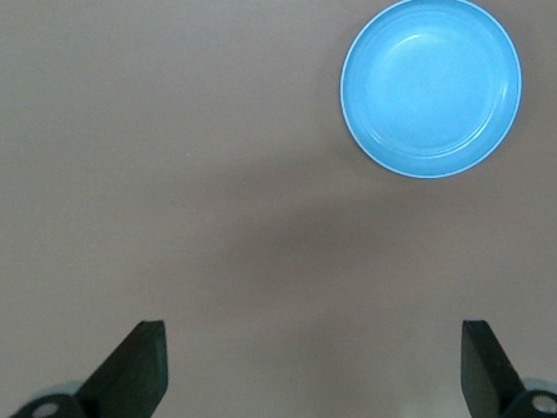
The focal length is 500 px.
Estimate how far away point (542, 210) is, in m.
0.600
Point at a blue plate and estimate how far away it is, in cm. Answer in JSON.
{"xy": [429, 81], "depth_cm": 55.5}
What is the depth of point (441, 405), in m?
0.643
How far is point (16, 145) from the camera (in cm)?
53.9
